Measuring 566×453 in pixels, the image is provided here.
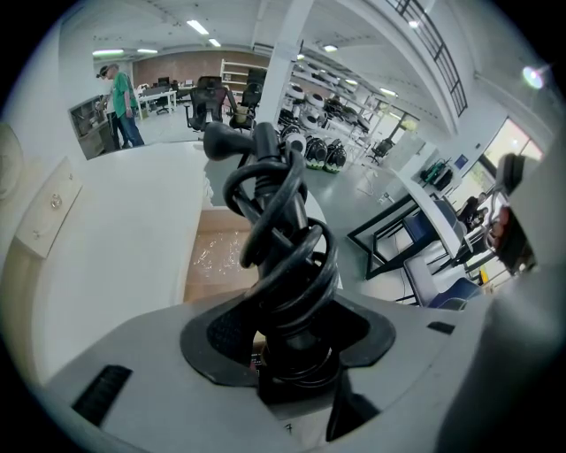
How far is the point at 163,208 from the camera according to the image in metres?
0.147

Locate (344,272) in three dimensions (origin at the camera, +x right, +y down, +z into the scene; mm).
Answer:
(511, 405, 1073)

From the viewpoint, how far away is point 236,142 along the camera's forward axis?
8.4 cm

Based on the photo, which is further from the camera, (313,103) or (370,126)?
(370,126)

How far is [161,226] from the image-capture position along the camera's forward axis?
13.3 centimetres

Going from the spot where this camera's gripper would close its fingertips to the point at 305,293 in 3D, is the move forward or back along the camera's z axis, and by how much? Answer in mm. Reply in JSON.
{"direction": "back", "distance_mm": 32}

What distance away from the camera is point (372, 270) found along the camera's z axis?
1118mm

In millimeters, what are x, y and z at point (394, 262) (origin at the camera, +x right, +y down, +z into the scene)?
(871, 294, 874)

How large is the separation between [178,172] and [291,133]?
68.71 inches

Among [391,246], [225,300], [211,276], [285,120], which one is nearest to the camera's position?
[225,300]

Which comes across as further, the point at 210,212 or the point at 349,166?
the point at 349,166

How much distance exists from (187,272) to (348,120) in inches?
113.68

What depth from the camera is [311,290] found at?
3.05 inches

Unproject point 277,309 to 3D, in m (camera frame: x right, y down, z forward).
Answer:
(-0.006, 0.056, 0.080)

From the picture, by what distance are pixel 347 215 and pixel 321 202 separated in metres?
0.358

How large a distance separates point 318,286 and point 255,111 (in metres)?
2.812

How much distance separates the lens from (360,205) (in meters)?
1.765

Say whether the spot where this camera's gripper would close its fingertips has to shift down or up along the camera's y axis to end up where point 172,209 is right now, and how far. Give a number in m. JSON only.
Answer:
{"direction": "up", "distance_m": 0.076}

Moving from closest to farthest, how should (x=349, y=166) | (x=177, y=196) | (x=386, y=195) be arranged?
(x=177, y=196) → (x=386, y=195) → (x=349, y=166)

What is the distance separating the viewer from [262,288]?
0.266 ft

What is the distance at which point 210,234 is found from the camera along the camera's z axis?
277 mm

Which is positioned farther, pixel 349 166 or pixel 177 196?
pixel 349 166

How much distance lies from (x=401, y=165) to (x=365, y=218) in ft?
13.759

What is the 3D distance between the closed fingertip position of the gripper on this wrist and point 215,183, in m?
1.406

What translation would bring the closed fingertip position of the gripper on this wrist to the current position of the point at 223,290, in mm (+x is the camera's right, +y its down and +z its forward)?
(-124, 68, 112)

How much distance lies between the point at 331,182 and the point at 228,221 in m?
1.895

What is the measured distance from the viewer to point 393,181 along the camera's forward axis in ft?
10.284
